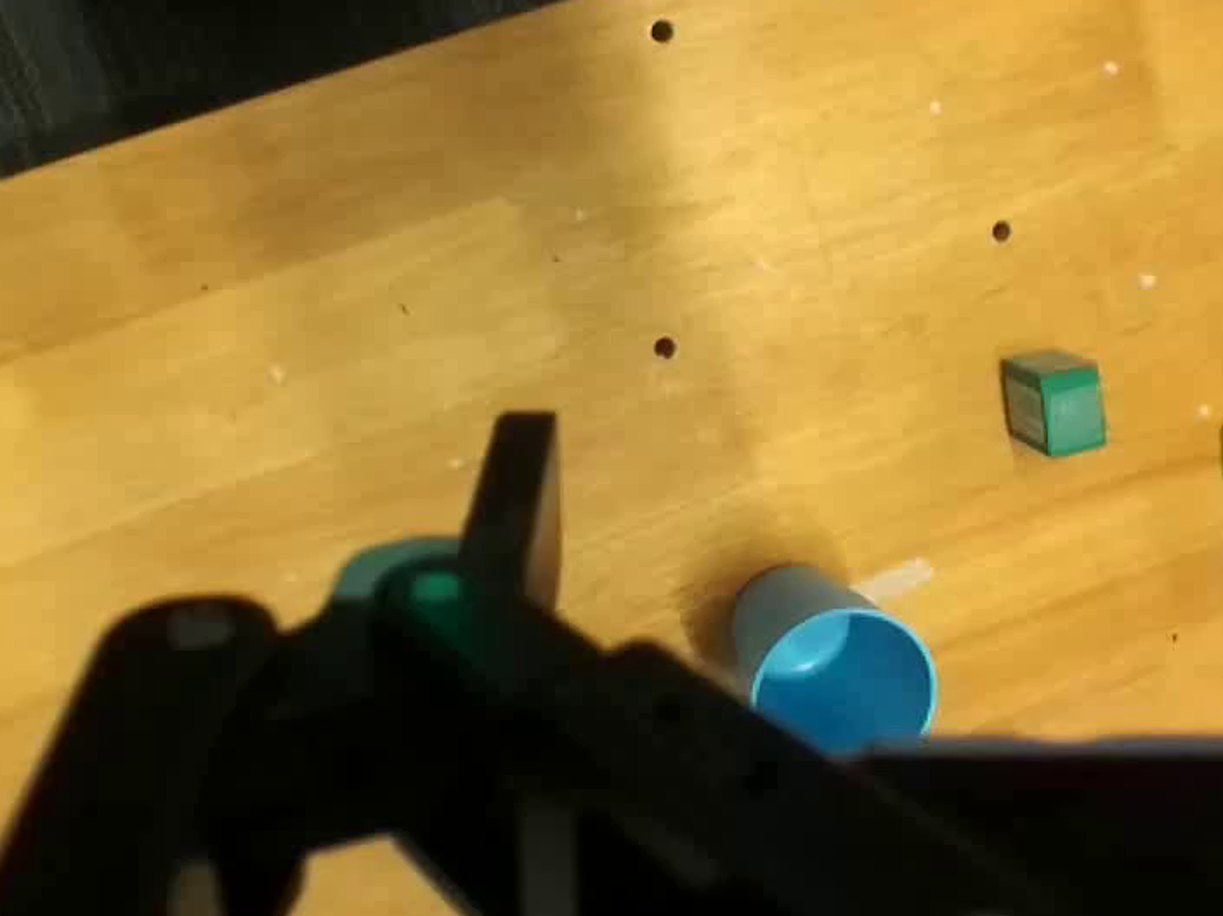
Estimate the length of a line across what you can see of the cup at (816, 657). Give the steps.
Actual size ≈ 10.4 cm
Opposite edges: (733, 604), (931, 730)
Size in pixels = sqrt((931 - 733)^2 + (730 - 604)^2) = 235 px
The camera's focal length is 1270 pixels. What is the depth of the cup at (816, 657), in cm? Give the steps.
Depth = focal length * actual size / size in pixels = 1270 * 10.4 / 235 = 56.2 cm
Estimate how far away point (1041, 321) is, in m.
0.608
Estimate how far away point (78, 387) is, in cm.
53.7
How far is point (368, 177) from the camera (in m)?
0.542
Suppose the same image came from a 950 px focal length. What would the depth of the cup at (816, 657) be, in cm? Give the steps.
Depth = focal length * actual size / size in pixels = 950 * 10.4 / 235 = 42.0 cm
